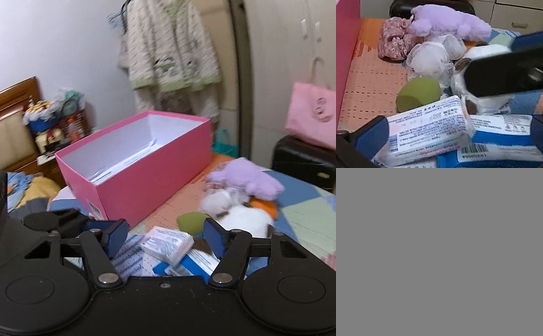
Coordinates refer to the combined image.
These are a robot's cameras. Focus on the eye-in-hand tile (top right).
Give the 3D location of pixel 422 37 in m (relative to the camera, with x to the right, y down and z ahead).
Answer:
(-0.023, -0.059, 0.298)

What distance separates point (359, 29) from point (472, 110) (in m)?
0.25

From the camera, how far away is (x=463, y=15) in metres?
0.30

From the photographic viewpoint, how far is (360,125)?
8.93 inches

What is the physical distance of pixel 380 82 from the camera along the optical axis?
0.29 meters

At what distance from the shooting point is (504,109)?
24.6cm

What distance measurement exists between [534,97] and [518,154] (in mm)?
128

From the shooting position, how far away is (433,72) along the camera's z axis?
10.54 inches

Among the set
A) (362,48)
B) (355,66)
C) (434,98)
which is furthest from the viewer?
(362,48)

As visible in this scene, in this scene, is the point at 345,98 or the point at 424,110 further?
the point at 345,98

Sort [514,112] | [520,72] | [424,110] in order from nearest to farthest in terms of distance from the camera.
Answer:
[520,72]
[424,110]
[514,112]

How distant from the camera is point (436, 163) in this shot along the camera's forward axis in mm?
206

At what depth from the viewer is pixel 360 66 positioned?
30.4cm

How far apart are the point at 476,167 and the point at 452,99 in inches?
2.48

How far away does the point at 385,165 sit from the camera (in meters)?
0.20

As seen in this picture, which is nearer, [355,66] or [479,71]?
[479,71]

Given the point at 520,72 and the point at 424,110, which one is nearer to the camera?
the point at 520,72

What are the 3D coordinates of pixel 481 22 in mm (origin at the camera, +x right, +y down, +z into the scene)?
(55, -80, 298)

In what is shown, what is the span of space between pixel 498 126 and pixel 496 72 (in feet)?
0.44

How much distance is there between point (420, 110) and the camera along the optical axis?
0.663 feet

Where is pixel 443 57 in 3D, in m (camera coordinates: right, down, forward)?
(0.005, -0.030, 0.273)

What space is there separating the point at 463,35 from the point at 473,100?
95mm

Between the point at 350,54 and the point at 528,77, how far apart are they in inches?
10.35
